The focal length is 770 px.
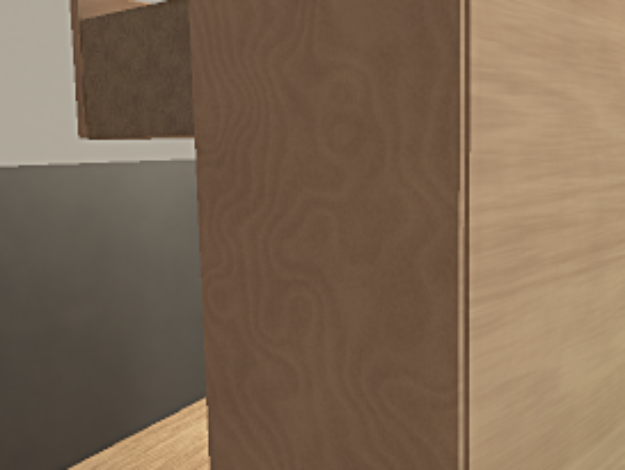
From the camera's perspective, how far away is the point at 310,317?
1.701 feet

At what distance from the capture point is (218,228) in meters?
0.569

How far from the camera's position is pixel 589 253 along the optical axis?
58.0 centimetres

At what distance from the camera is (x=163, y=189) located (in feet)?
3.957

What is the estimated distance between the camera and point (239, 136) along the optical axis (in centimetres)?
54.5

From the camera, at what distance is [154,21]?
0.620 metres

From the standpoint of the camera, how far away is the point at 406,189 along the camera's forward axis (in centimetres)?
45.8

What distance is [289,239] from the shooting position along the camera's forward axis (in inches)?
20.62

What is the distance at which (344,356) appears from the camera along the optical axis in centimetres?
50.2
